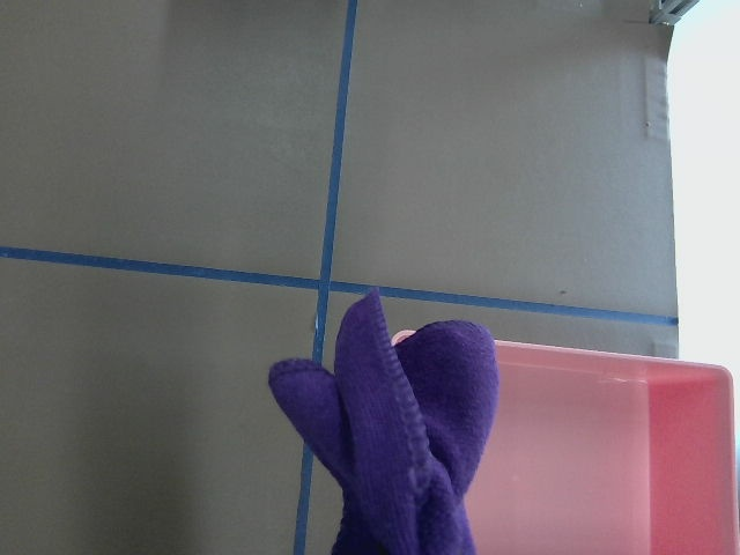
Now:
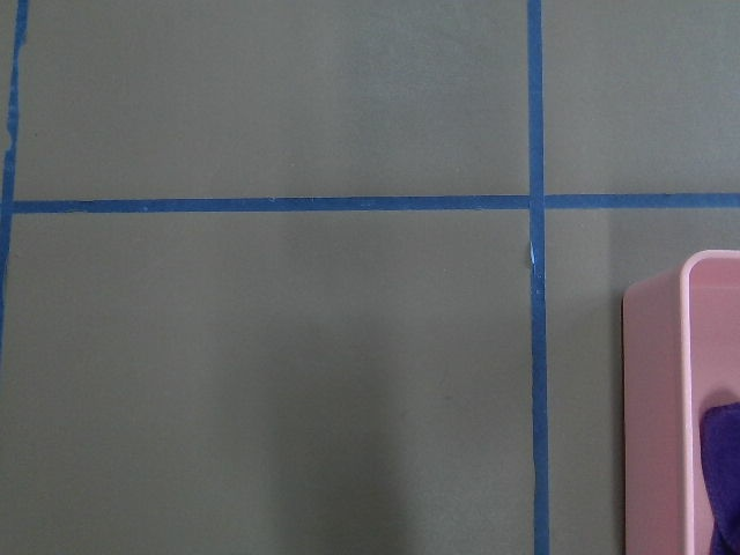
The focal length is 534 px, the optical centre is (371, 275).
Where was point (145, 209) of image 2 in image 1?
[2, 254]
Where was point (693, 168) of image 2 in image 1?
[429, 274]
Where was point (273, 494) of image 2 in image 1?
[85, 502]
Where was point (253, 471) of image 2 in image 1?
[70, 482]
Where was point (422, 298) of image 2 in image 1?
[231, 348]
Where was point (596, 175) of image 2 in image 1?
[366, 271]
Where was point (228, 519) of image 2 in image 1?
[40, 524]
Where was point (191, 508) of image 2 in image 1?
[6, 514]
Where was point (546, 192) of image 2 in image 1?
[331, 279]
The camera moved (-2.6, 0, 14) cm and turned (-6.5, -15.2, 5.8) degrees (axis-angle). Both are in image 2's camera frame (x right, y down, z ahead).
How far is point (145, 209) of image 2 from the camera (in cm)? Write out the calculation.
In image 1: (2, 254)
Lens distortion: small
Corrected for the turn = (2, 254) rotated by (6.5, 15.2, -5.8) degrees = (178, 226)
Shift in x = 178 - 145 = 33 px
Pixels from centre = 178 - 371 = -193 px
Depth = (focal length · move right - pixels from centre · move ahead) / shift = (534 · (-2.6) - (-193) · 14) / 33 = (-1388.4 - (-2702)) / 33 = 1313.6 / 33 = 39.8 cm
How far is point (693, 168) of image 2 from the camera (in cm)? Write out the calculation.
In image 1: (429, 274)
Lens distortion: small
Corrected for the turn = (429, 274) rotated by (6.5, 15.2, -5.8) degrees = (578, 197)
Shift in x = 578 - 693 = -115 px
Pixels from centre = 578 - 371 = 207 px
Depth = (focal length · move right - pixels from centre · move ahead) / shift = (534 · (-2.6) - 207 · 14) / (-115) = (-1388.4 - 2898) / (-115) = -4286.4 / (-115) = 37.3 cm
